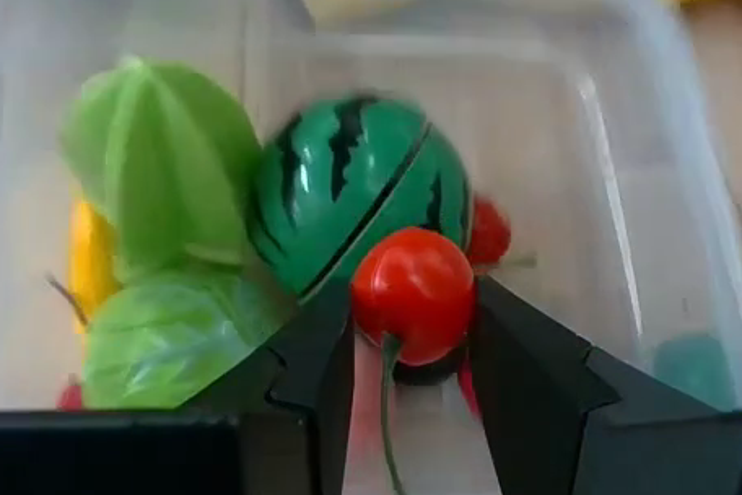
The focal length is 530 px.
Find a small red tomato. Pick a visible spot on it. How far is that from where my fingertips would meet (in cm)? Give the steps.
Where the fingertips would meet: pixel (420, 307), depth: about 11.0 cm
Small red tomato: pixel (412, 277), depth: about 9.1 cm
Forward = object depth - fingertip depth = 9.1 - 11.0 = -1.9 cm
Right of the fingertips: about -0.3 cm
Down from the fingertips: about -0.8 cm
Distance = sqrt(forward^2 + right^2 + down^2) = sqrt((-1.9)^2 + (-0.3)^2 + (-0.8)^2) = 2.1 cm
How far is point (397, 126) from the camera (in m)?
0.130
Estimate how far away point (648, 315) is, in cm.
18.3
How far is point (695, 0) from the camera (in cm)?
23.9
